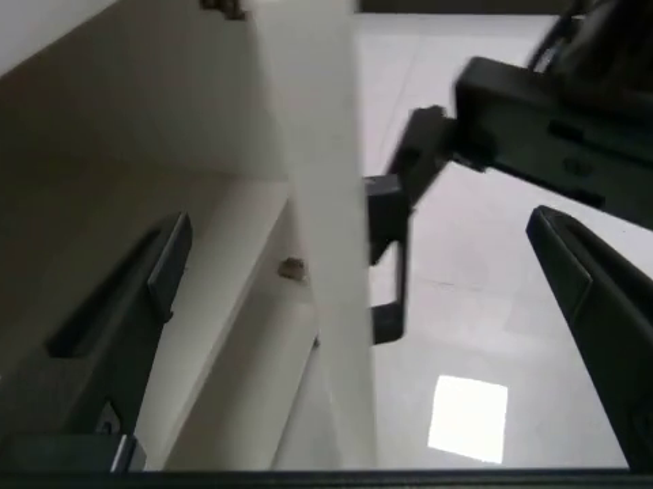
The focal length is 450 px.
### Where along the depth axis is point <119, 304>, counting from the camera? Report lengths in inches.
about 3.5 inches

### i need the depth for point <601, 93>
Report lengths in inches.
about 5.6 inches

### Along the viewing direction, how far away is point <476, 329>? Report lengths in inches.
about 25.3 inches

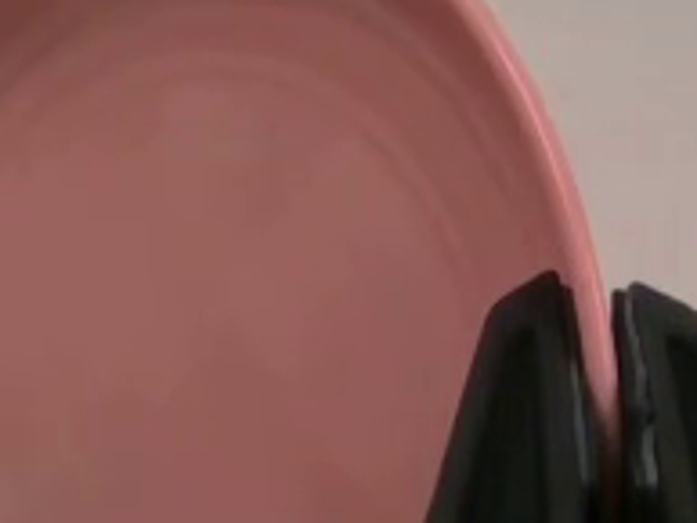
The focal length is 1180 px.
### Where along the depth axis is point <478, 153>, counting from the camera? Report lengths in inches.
about 5.5 inches

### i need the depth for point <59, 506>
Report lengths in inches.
about 7.2 inches

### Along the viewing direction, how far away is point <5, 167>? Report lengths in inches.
about 7.4 inches

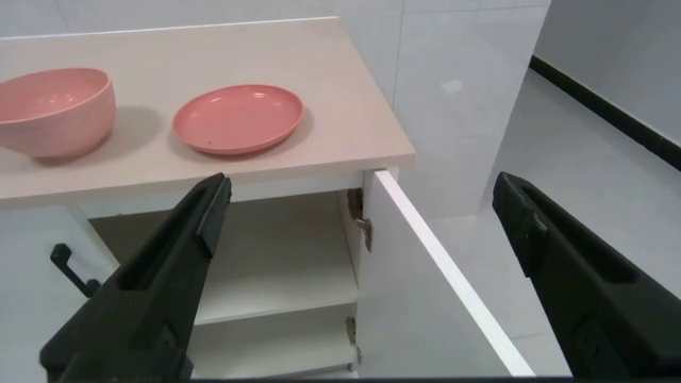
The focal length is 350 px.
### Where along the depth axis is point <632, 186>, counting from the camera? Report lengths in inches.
about 56.2 inches

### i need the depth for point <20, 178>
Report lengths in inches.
about 15.9 inches

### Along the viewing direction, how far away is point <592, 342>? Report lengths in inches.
about 3.0 inches

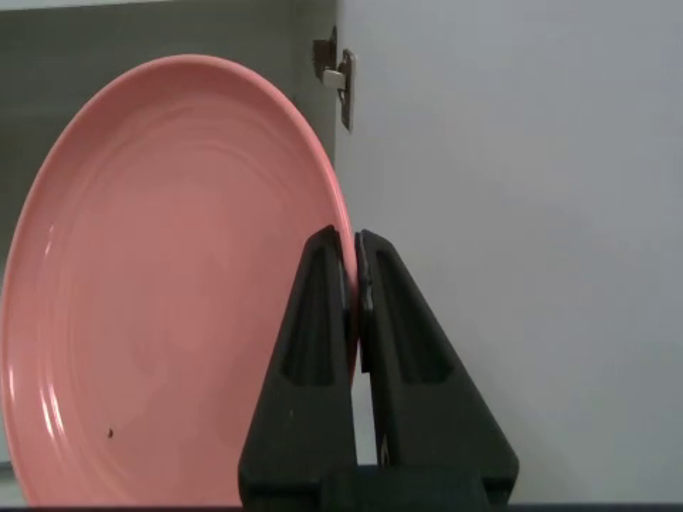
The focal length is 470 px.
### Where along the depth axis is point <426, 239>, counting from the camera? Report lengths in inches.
about 11.3 inches

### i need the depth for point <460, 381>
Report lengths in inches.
about 3.2 inches

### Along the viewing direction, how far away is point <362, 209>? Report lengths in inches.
about 15.3 inches

